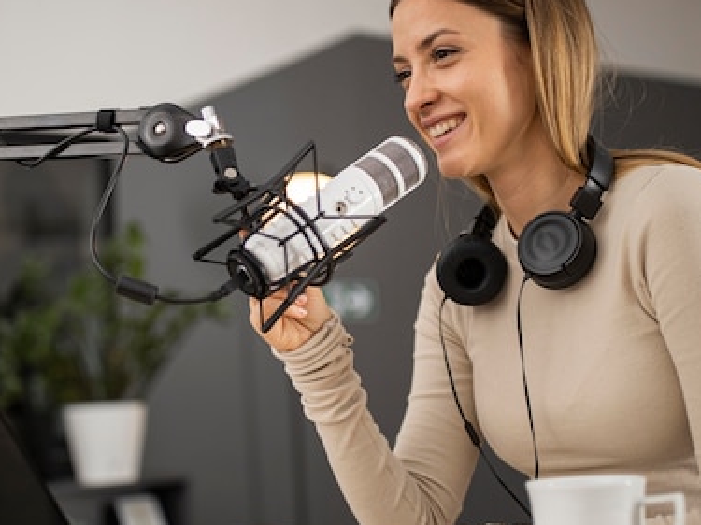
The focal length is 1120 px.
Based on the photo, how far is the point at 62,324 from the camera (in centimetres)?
328

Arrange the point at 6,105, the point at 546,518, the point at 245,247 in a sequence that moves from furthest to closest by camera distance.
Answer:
the point at 6,105, the point at 245,247, the point at 546,518

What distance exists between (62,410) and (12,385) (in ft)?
0.84

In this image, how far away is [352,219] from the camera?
100 centimetres

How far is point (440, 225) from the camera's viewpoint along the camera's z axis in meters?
2.83

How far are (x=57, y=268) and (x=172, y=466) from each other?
77cm

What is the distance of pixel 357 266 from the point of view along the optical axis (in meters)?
2.91

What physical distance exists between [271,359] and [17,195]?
3.81 ft

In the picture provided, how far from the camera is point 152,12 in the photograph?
4154 mm

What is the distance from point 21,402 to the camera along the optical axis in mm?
3280

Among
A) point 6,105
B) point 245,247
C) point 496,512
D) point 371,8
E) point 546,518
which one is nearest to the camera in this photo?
point 546,518

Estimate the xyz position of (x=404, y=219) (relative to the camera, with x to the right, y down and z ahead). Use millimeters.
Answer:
(140, -112, 2926)

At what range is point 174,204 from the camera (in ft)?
11.6

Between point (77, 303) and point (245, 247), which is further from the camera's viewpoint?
point (77, 303)

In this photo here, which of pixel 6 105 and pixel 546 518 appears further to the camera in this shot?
pixel 6 105

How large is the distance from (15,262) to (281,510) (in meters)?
1.26

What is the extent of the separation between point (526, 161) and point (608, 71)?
253 centimetres

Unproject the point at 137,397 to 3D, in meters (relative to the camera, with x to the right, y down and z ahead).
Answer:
(-0.64, 0.40, 3.32)

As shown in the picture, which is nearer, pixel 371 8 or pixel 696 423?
pixel 696 423

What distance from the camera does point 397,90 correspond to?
3013mm

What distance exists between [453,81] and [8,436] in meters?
0.71

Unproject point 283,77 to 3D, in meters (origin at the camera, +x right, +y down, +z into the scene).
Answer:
(-0.19, -0.52, 3.13)

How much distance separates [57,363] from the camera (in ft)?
10.3
